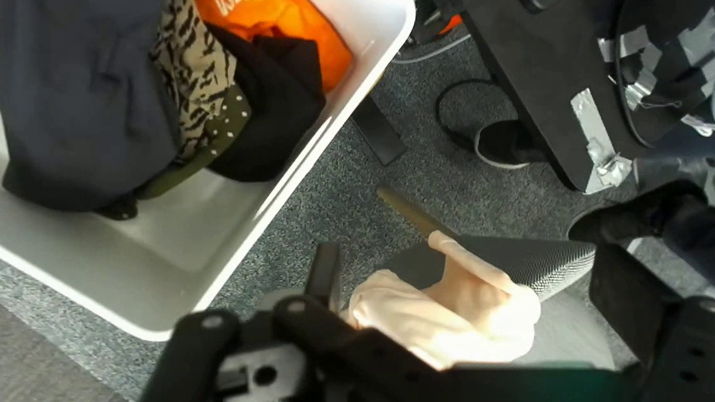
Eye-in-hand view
Say how far the spot at pixel (508, 386) is from the orange cloth located at (275, 10).
15.7 inches.
Say how far the spot at pixel (540, 219) is from the spot at pixel (8, 397).
50.9 inches.
Say how far the spot at pixel (113, 109) is from the spot at pixel (473, 51).
39.9 inches.
Say how far the spot at pixel (438, 399) is from the spot at pixel (443, 333).
10.6 inches.
Depth reading at the orange cloth located at (275, 10)?
16.4 inches.
Which of the spot at pixel (540, 219) and the spot at pixel (443, 333) is at the greater distance from the camera?
The spot at pixel (540, 219).
Is the spot at pixel (113, 109) nearer the camera than the spot at pixel (438, 399) is? (Y/N)
N.
